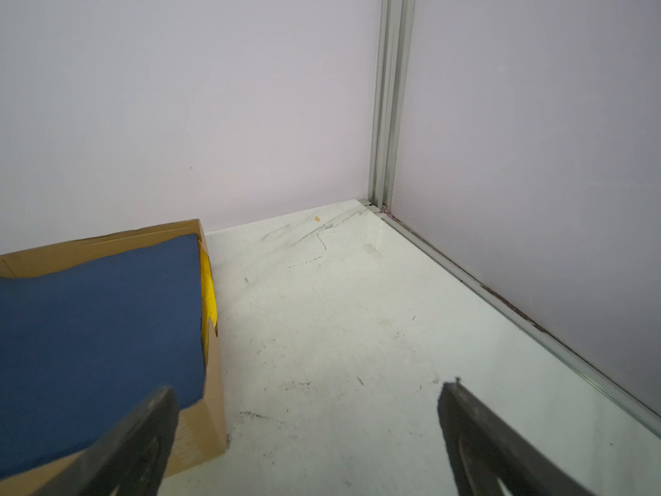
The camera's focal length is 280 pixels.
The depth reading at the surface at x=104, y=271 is 24.8 centimetres.
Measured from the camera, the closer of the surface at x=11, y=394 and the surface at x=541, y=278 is the surface at x=11, y=394.
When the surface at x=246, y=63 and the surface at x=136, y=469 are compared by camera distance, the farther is the surface at x=246, y=63.
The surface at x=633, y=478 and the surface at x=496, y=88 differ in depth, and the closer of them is the surface at x=633, y=478.
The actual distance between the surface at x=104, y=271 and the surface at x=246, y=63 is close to 27.7 centimetres.
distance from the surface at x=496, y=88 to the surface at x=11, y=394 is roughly 46.5 centimetres
